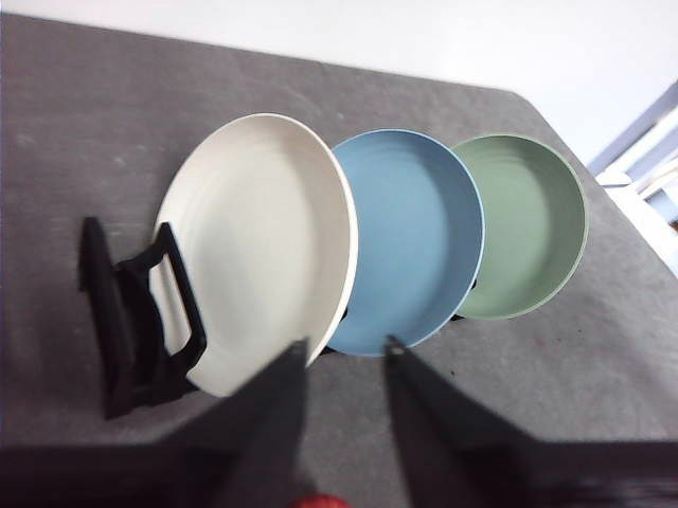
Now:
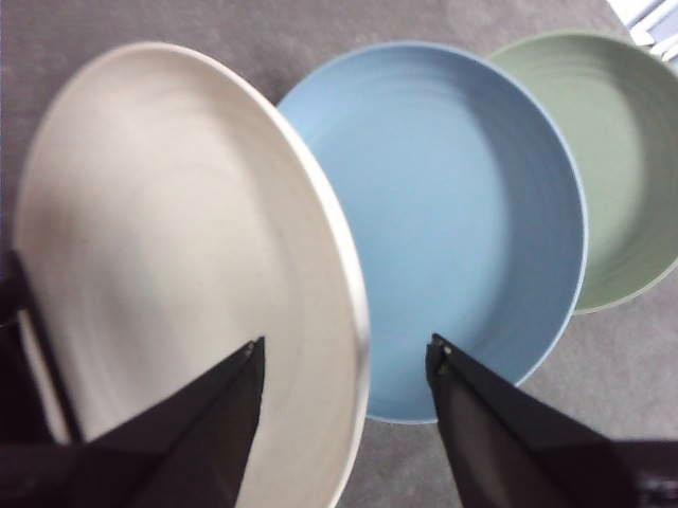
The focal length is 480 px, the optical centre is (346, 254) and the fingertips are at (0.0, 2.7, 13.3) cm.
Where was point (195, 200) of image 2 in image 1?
[267, 202]
